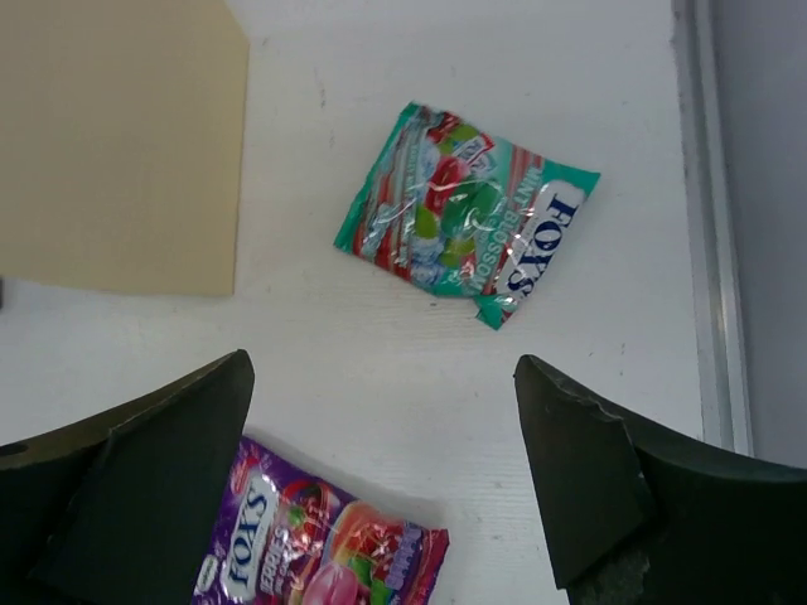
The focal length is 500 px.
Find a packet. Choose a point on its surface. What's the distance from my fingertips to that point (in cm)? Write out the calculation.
Where the fingertips would meet: pixel (383, 365), depth ≈ 14.9 cm
Packet: pixel (463, 213), depth ≈ 35.0 cm
Ahead = object depth - fingertip depth = 35.0 - 14.9 = 20.1 cm
Right of the fingertips ≈ 4.8 cm
Down from the fingertips ≈ -8.5 cm
Total distance = sqrt(ahead^2 + right^2 + down^2) = sqrt(20.1^2 + 4.8^2 + (-8.5)^2) = 22.3 cm
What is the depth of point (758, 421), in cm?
34.8
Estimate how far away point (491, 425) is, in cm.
35.9
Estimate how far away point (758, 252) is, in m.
0.353
